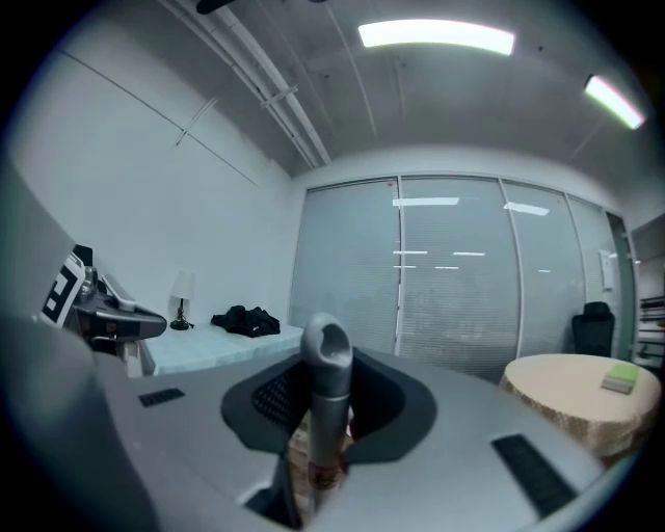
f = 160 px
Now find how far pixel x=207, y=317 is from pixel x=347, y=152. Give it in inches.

approx. 93.1 in

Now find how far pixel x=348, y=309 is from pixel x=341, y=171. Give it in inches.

approx. 62.1 in

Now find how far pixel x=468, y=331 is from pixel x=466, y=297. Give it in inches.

approx. 11.2 in

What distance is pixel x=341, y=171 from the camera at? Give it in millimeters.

approx. 1736 mm

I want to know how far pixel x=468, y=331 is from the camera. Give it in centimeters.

approx. 99.3 cm

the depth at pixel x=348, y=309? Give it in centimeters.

approx. 138.9 cm

